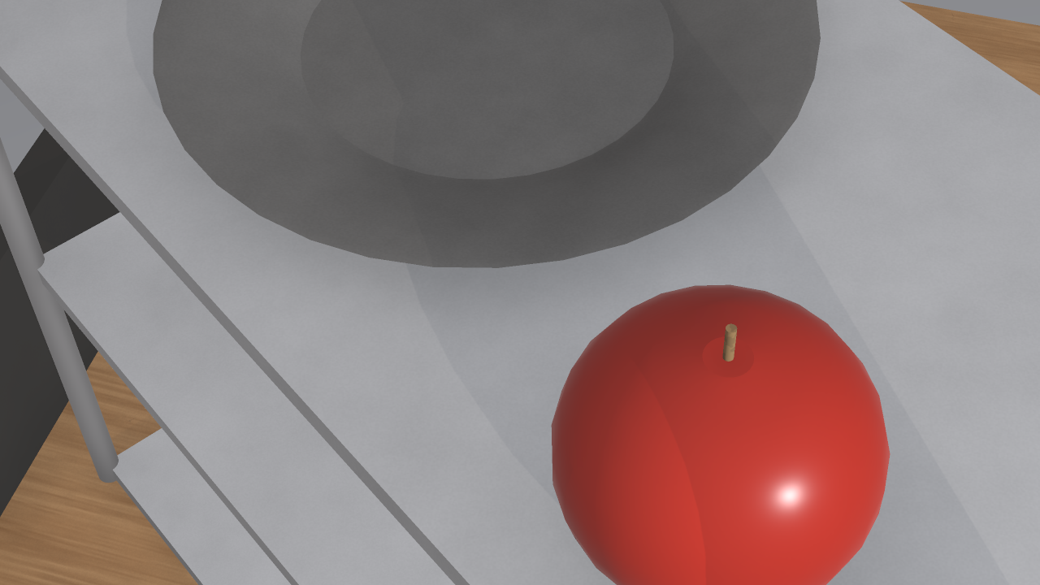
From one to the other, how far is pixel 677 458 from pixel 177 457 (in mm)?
481

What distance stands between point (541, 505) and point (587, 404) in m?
0.063

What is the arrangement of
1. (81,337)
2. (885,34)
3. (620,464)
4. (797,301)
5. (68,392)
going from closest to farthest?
(620,464) < (797,301) < (885,34) < (68,392) < (81,337)

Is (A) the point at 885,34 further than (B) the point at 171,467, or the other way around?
(B) the point at 171,467

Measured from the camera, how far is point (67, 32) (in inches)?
22.23

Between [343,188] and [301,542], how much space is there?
161mm

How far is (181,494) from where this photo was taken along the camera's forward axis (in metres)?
0.793

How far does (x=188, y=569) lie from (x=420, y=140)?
327 millimetres

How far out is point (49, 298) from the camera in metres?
0.707

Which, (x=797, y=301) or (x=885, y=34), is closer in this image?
(x=797, y=301)

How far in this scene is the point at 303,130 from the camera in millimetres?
521

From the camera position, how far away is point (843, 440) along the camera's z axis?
37.6cm

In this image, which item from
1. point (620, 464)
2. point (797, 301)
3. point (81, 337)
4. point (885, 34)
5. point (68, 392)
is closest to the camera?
point (620, 464)

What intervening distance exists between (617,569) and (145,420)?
0.488 meters

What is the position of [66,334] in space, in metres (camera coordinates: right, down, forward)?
(-0.194, 0.018, 0.726)

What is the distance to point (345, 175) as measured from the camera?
505 mm

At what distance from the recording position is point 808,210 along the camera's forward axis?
50.5 cm

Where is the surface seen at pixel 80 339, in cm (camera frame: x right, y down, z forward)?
(-21.7, 2.3, 83.9)

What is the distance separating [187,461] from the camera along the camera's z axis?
0.805 meters

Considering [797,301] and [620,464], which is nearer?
[620,464]

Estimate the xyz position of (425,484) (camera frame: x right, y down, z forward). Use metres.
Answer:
(-0.025, 0.050, 0.447)

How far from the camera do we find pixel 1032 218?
0.501 metres

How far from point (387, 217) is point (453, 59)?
7.8 cm
